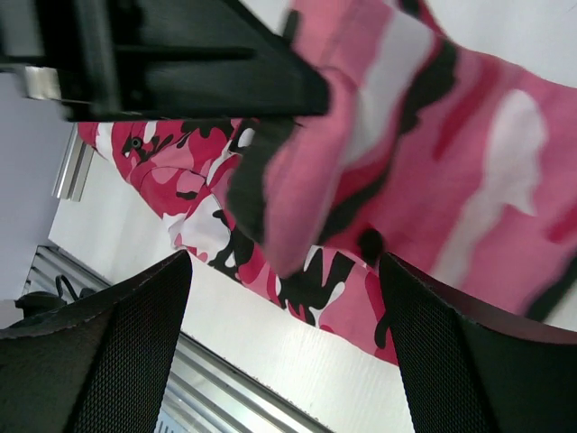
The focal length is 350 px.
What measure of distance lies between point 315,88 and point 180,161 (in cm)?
38.2

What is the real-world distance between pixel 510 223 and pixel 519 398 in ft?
0.833

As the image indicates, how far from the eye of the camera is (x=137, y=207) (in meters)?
0.568

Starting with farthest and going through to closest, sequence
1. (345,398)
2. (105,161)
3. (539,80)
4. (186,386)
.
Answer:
(105,161)
(186,386)
(345,398)
(539,80)

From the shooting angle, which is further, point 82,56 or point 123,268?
point 123,268

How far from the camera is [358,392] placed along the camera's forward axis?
0.338 metres

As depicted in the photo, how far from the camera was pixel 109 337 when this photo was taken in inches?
3.23

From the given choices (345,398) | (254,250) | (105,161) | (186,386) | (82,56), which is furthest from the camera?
(105,161)

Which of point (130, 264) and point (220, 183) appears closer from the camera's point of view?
point (220, 183)

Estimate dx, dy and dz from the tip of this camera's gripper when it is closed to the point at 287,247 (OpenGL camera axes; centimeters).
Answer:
(0.2, 0.4, -0.4)

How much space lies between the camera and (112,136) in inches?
22.19

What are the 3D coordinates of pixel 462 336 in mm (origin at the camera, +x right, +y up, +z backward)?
(38, -27, -78)

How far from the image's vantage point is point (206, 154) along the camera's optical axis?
0.460 metres

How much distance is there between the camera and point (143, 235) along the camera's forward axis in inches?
21.62

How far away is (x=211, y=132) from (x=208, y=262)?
170 millimetres

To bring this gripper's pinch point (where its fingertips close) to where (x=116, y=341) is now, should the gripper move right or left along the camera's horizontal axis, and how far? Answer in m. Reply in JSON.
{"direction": "left", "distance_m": 0.039}

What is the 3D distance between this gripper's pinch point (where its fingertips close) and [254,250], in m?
0.252

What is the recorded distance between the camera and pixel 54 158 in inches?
27.26

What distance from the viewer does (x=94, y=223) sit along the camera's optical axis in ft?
2.065

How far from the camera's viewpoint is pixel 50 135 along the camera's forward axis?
674mm

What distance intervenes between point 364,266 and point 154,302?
253 mm

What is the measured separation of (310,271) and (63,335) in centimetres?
31.4

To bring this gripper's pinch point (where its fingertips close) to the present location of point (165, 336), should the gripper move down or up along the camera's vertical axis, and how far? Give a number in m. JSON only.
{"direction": "down", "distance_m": 0.022}

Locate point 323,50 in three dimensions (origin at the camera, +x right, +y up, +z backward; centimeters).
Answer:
(1.2, 6.1, -12.8)

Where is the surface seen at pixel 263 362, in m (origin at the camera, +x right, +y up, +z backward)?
(-0.030, -0.165, -0.399)

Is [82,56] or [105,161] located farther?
[105,161]

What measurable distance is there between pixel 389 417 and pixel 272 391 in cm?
13.0
